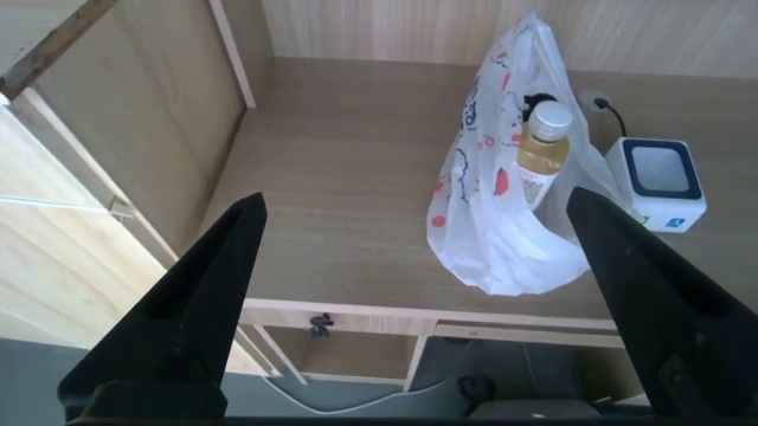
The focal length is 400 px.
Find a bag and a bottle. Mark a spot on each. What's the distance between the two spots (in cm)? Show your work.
Bag: pixel (514, 255), depth ≈ 38.4 cm
Bottle: pixel (543, 147), depth ≈ 37.9 cm
Difference in the image plane ≈ 10.8 cm
Depth difference = 38.4 − 37.9 = 0.5 cm
Total distance = √(difference in the image plane² + depth difference²) = √(10.8² + 0.5²) = 10.8 cm
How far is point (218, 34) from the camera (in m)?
0.525
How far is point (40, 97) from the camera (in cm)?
29.3
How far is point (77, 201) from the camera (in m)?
0.377
